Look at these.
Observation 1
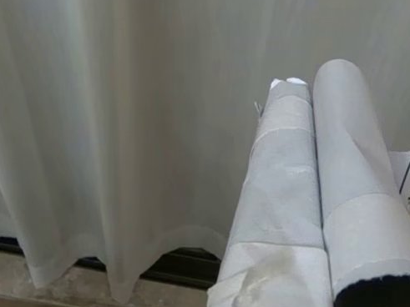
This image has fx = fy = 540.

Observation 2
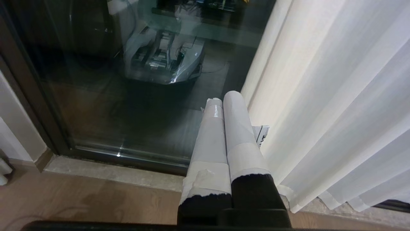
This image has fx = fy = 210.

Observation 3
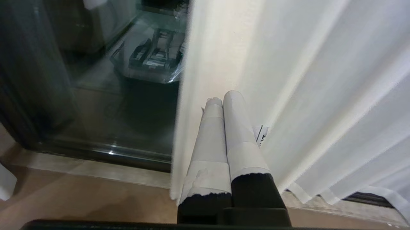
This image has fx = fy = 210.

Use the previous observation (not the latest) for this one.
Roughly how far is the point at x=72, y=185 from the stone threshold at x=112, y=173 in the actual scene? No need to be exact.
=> 17 cm.
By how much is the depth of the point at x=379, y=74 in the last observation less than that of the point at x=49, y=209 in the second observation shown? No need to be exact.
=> 39 cm.
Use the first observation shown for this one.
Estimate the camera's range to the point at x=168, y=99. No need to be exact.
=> 72 cm.
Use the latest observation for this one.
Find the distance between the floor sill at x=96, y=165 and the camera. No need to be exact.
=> 100 cm.
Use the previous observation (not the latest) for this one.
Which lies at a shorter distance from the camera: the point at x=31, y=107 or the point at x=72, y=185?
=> The point at x=31, y=107.
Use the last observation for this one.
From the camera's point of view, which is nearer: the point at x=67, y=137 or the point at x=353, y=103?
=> The point at x=353, y=103.
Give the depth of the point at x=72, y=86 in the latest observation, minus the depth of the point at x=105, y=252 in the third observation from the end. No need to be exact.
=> -18 cm.
